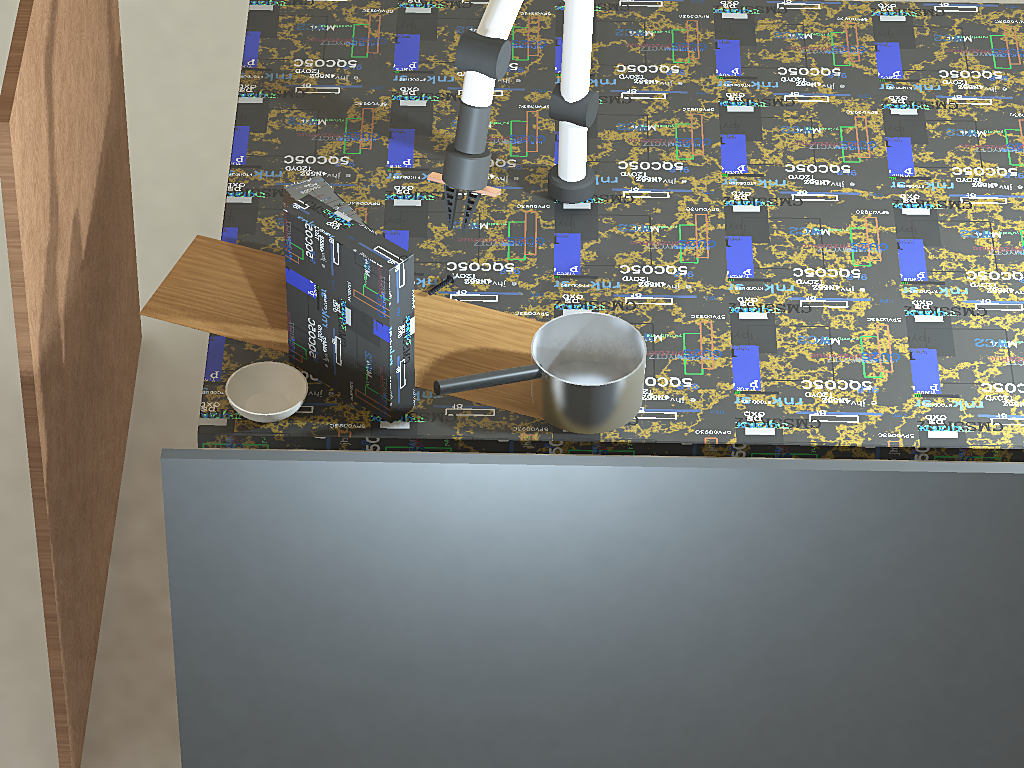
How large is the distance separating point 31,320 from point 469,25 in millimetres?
1224

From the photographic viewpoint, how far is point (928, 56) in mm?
6010

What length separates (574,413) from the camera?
206.34 inches

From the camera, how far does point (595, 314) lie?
5.33 metres

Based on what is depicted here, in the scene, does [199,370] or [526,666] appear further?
[199,370]

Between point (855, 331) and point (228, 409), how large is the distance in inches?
37.85

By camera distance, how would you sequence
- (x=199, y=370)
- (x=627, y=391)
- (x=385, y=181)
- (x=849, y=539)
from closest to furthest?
(x=849, y=539) → (x=627, y=391) → (x=385, y=181) → (x=199, y=370)

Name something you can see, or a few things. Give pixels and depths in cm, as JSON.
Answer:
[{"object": "bowl", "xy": [266, 391], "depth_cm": 532.3}, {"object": "pot", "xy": [576, 373], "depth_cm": 536.3}]

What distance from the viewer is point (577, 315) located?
5.33m

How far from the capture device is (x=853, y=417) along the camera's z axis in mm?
5301

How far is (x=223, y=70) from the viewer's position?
7301mm

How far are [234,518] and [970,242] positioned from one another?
1.38 metres

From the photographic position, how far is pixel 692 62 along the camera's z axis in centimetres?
598.8

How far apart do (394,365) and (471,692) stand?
0.49 m

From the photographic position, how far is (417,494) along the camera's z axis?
485.7cm

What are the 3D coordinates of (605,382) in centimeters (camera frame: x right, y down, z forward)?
(13.9, -0.2, 534.8)

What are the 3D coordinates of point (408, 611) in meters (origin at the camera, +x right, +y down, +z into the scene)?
(-0.144, 0.317, 4.999)

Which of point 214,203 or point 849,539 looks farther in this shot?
point 214,203
